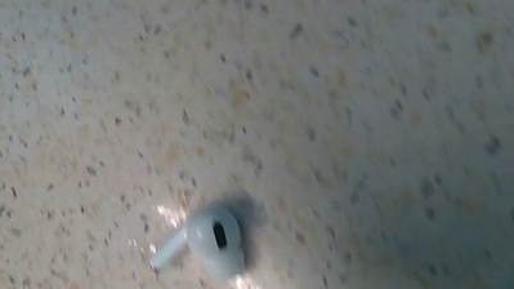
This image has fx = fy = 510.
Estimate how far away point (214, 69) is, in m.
0.151
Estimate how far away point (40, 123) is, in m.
0.183
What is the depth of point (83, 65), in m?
0.173
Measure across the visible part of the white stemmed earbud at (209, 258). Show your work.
Real size ≈ 2.2 cm
Opposite edges: (178, 227), (229, 278)
Apparent size = √((229 − 178)² + (278 − 227)²) = 72 px
